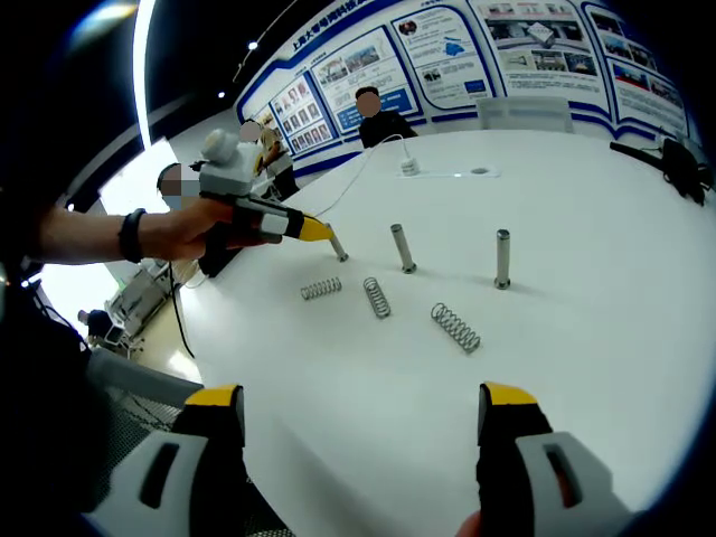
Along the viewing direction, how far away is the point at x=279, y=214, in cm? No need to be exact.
roughly 23 cm

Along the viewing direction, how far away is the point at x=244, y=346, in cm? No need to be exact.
roughly 27 cm

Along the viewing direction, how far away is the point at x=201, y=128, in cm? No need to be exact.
roughly 306 cm

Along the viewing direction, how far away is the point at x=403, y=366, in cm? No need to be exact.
roughly 18 cm

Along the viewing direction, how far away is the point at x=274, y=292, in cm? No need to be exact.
roughly 34 cm

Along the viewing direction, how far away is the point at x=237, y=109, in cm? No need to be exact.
roughly 331 cm

